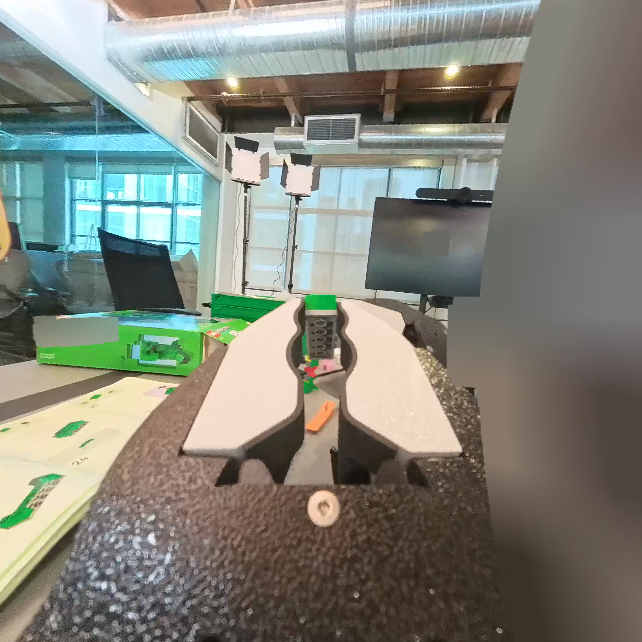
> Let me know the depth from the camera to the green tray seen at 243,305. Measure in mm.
669 mm
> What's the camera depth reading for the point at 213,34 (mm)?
2166 mm
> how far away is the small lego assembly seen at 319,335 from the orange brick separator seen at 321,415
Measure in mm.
231 mm
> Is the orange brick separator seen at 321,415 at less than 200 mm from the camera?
no
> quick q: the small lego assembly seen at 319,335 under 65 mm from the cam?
no
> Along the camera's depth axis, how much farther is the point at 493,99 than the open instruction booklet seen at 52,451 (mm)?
2814 mm
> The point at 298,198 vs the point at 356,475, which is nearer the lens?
the point at 356,475
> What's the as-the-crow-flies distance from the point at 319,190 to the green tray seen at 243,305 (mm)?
4198 mm
